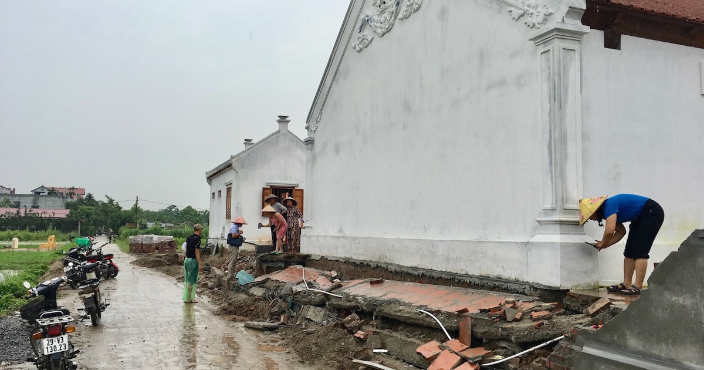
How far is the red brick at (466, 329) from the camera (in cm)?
637.1
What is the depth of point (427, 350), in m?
6.547
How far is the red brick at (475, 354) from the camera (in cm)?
596.1
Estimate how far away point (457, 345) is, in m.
6.297
